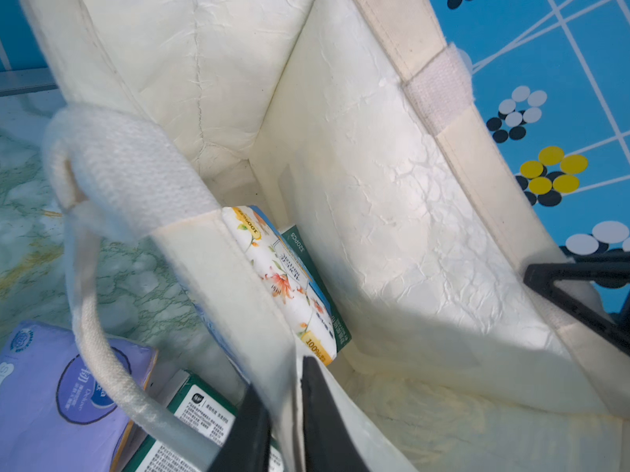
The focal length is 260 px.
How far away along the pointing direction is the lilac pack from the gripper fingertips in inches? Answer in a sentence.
The approach depth from the fingertips to the lilac pack is about 1.5 inches.
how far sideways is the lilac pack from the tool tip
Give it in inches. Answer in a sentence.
For the fingers to line up with the lilac pack, the hand should shift 6.2 inches left.
